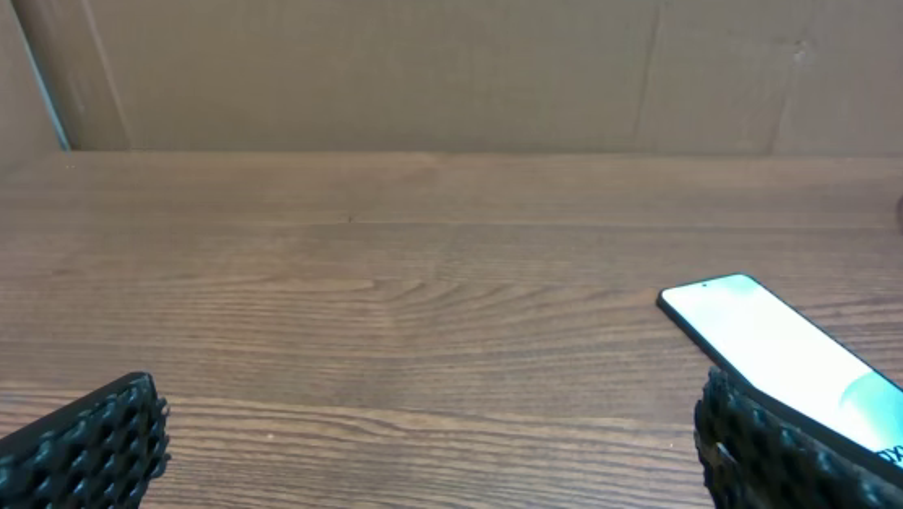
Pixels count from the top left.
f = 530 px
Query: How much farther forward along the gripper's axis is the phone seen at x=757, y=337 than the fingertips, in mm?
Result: Something like 191mm.
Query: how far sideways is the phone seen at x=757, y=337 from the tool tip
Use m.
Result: Just about 0.213m to the right.
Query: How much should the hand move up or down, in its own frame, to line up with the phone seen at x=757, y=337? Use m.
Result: It's 0.139m down.
